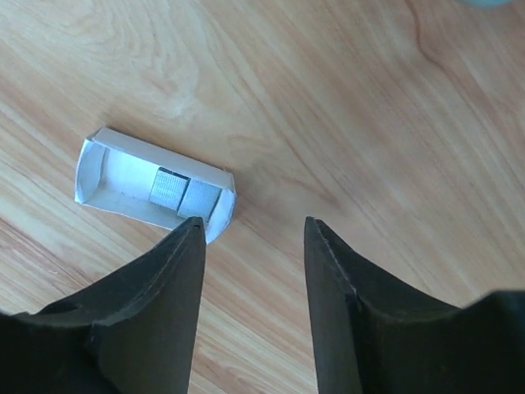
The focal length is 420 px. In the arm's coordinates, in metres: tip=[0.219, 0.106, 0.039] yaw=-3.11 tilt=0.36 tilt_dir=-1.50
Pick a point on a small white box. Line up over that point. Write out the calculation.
Small white box: at (144, 183)
Where the gripper would land: (241, 191)
Error right in the image ~ -0.039 m
Error up in the image ~ 0.003 m
Image right, in the arm's axes = (cos(yaw), sin(yaw)) = (cos(-3.11), sin(-3.11)) = (-1.000, -0.032)
Image up, in the arm's axes = (-sin(yaw), cos(yaw)) = (0.032, -1.000)
Move = error right * image right + error up * image up = -0.039 * (-1.000, -0.032) + 0.003 * (0.032, -1.000) = (0.039, -0.002) m
Goal = tip + move = (0.219, 0.106) + (0.039, -0.002) = (0.258, 0.104) m
Length of the move = sqrt(0.039**2 + (-0.002)**2) = 0.039 m
Lined up before moving (within 0.02 m)? 0.039 >= 0.02, so no
